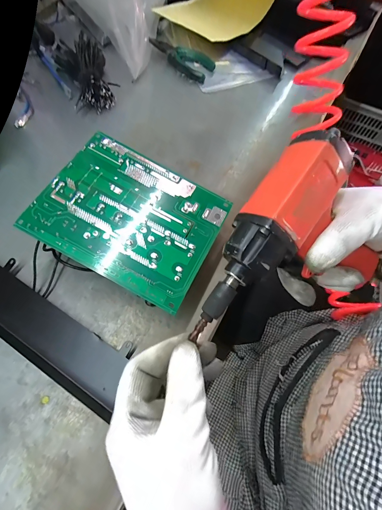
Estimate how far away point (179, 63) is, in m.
0.494
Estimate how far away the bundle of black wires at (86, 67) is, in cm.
45.9
